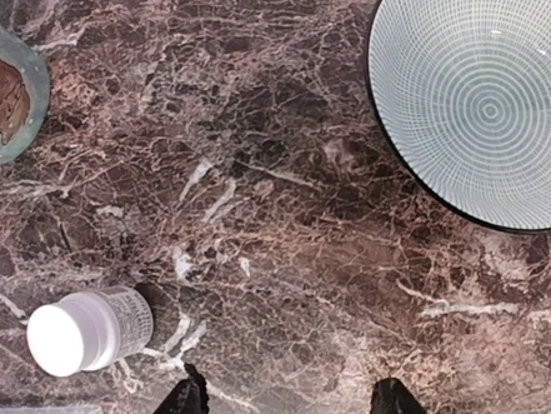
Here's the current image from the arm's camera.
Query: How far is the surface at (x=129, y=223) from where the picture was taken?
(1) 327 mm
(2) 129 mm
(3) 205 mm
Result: 3
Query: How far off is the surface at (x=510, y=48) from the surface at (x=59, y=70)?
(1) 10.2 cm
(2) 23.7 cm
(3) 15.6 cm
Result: 2
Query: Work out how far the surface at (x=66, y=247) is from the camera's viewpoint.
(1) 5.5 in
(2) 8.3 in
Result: 2
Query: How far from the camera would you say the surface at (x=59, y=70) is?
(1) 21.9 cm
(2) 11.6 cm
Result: 1
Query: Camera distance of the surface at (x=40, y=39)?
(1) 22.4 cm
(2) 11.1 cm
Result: 1
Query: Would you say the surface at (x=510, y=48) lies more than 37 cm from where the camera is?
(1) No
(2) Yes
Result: 1
